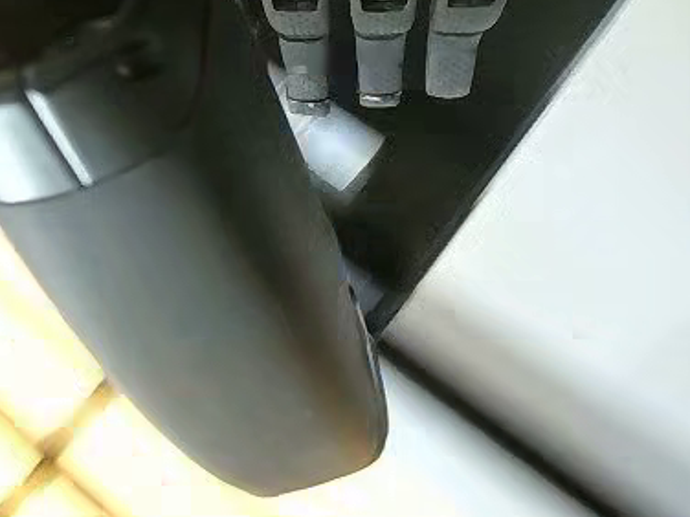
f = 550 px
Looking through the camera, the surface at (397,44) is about 6.4in away.
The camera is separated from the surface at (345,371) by 3.5in.
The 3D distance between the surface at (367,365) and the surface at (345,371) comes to 0.5in.
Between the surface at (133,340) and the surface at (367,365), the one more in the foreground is the surface at (133,340).
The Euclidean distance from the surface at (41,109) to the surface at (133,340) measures 1.1in.
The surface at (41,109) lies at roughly 1.9in from the camera.
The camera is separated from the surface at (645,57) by 16.5in.
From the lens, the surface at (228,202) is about 2.4in away.
